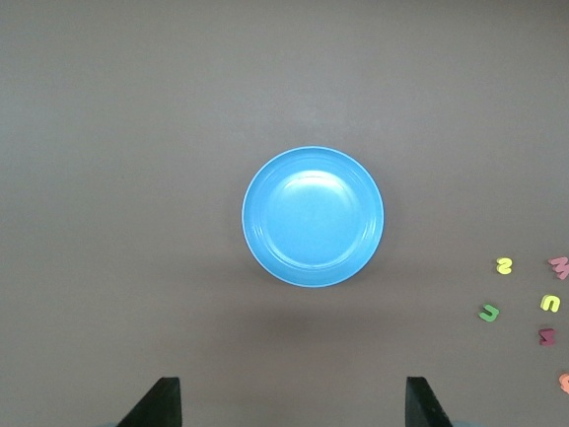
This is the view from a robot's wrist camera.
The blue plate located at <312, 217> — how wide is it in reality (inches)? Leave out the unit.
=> 7.7
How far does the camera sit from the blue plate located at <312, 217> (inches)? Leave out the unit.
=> 21.7
